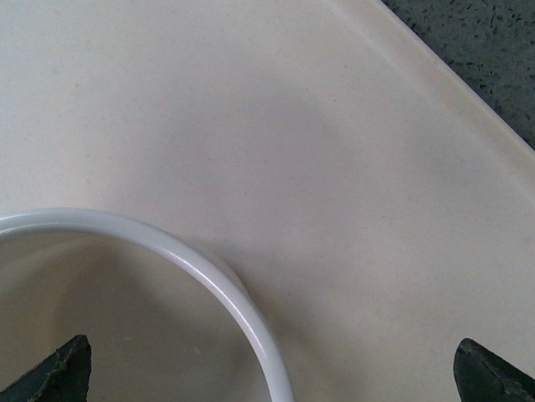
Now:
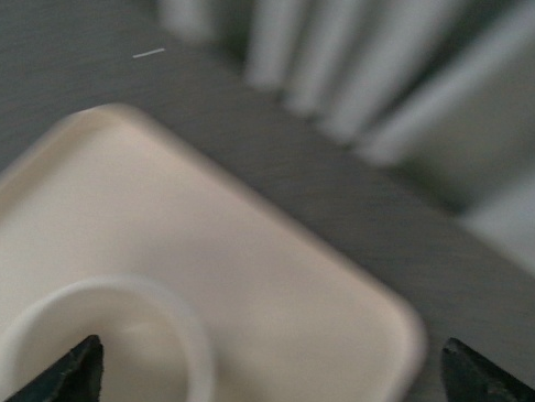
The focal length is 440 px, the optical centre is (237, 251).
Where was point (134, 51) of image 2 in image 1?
out of view
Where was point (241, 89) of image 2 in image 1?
out of view
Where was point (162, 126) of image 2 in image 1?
out of view
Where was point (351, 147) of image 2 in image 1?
out of view
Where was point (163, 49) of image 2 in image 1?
out of view
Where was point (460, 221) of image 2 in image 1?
out of view
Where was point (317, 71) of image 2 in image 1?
out of view
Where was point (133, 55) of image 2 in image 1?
out of view
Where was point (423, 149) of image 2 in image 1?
out of view
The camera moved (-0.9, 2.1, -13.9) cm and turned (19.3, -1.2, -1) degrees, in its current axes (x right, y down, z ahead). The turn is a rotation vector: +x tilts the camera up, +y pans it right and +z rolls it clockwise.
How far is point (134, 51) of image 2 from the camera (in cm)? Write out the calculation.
Match in image 1: out of view, so can't triangulate
Depth by eye ≈ 37.2 cm
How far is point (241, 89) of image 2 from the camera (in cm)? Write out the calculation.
Match in image 1: out of view, so can't triangulate
Depth by eye ≈ 35.7 cm
